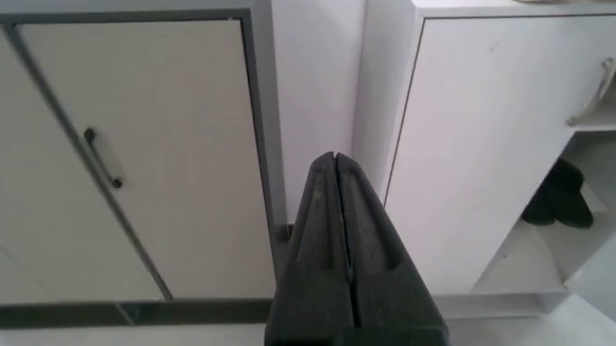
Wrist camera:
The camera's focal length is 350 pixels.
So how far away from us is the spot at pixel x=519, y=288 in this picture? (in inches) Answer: 35.6 in
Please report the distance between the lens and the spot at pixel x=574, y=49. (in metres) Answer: 0.437 m
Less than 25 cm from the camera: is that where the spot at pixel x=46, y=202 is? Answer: Nope
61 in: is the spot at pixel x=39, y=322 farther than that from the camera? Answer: Nope
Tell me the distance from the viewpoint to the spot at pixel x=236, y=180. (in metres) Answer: 0.565 m
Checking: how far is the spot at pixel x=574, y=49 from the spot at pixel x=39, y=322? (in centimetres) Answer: 136.3 cm
